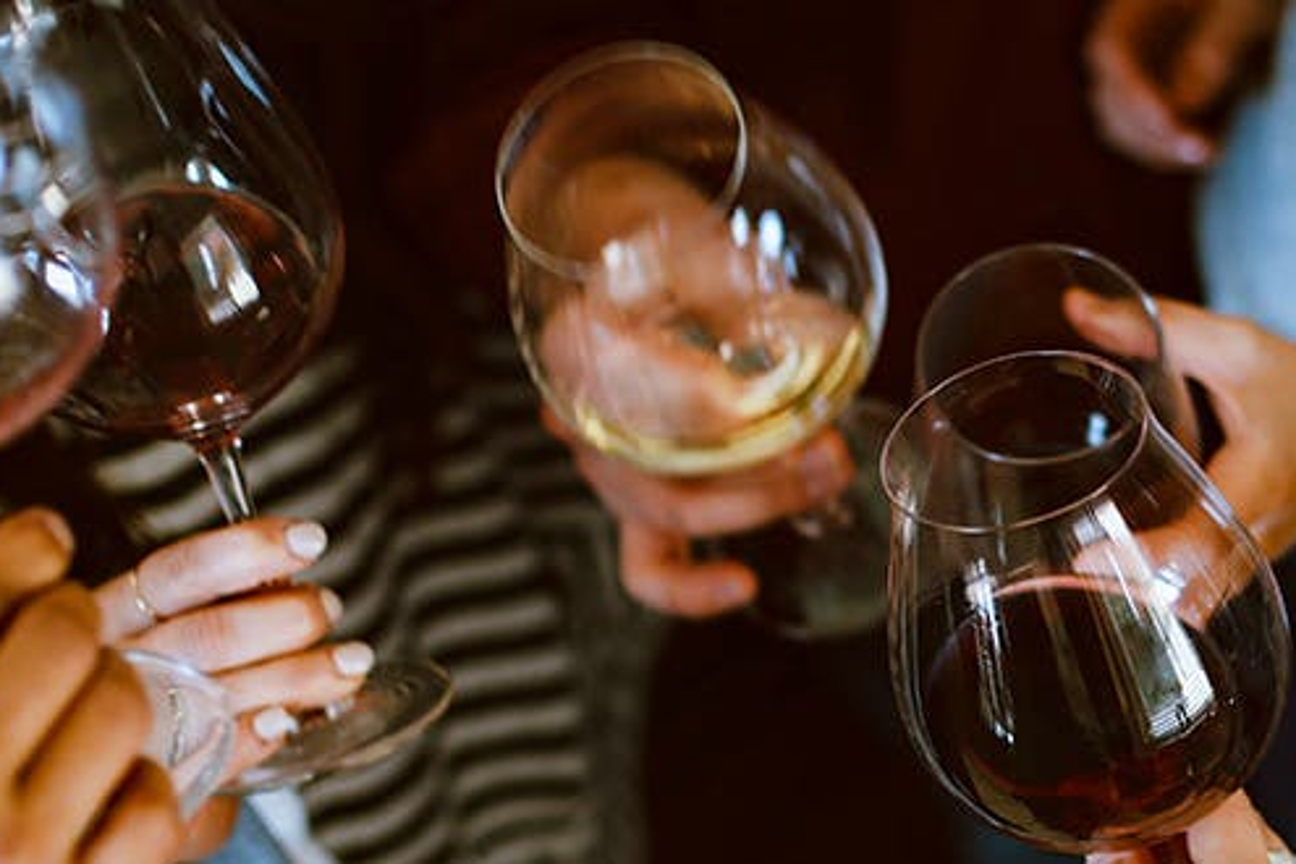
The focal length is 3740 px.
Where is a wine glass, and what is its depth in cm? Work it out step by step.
Location: (700, 302)
Edges: (574, 61), (867, 627)
Apparent size = √((867 - 574)² + (627 - 61)²) = 637 px
Actual size ≈ 15.4 cm
Distance from the camera = focal length · actual size / apparent size = 3740 · 15.4 / 637 = 90.4 cm
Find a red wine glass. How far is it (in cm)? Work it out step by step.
Location: (1072, 608)
Edges: (988, 362), (1161, 839)
Apparent size = √((1161 - 988)² + (839 - 362)²) = 507 px
Actual size ≈ 10.7 cm
Distance from the camera = focal length · actual size / apparent size = 3740 · 10.7 / 507 = 78.9 cm
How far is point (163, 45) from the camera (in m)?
0.842
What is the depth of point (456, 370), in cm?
105.8
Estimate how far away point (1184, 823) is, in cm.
80.2
